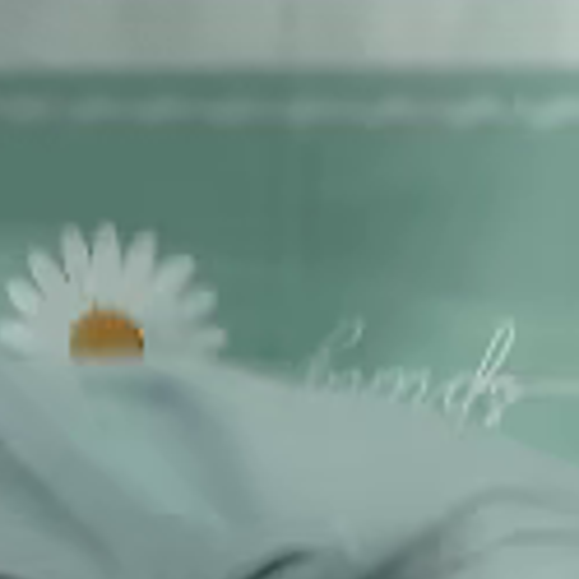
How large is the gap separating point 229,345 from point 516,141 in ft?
0.505

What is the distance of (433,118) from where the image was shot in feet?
1.578

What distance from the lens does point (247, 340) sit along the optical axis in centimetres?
49.1

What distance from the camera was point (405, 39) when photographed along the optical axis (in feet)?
1.610

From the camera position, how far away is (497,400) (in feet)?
1.526

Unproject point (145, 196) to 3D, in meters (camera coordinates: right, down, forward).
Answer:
(-0.068, -0.044, 0.507)

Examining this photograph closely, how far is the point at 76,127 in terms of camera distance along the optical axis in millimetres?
514

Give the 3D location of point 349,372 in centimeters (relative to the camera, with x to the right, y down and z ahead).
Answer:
(2.7, 3.8, 48.0)

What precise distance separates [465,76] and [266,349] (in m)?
0.147

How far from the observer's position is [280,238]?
1.610ft

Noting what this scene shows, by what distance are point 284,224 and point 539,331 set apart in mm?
122

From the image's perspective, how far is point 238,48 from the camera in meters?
0.506

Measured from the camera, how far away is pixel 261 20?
0.505m

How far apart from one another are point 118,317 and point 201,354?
0.150ft

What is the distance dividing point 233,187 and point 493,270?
12.4 cm

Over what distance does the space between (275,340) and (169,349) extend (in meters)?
0.054

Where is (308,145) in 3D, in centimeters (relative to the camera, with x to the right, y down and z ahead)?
(0.8, -6.4, 49.3)

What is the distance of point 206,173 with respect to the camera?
0.502 meters
